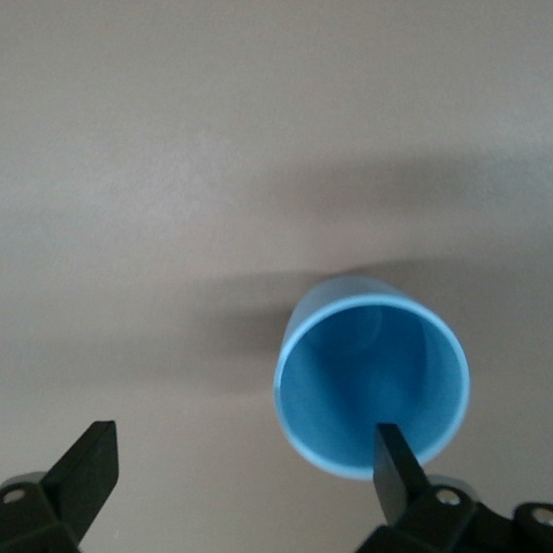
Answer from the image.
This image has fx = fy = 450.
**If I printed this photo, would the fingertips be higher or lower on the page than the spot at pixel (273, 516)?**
Higher.

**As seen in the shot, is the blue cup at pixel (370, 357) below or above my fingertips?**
Above.

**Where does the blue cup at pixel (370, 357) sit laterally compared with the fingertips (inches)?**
Right: 2.7 inches.

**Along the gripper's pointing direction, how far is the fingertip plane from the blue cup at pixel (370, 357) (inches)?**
4.0 inches.

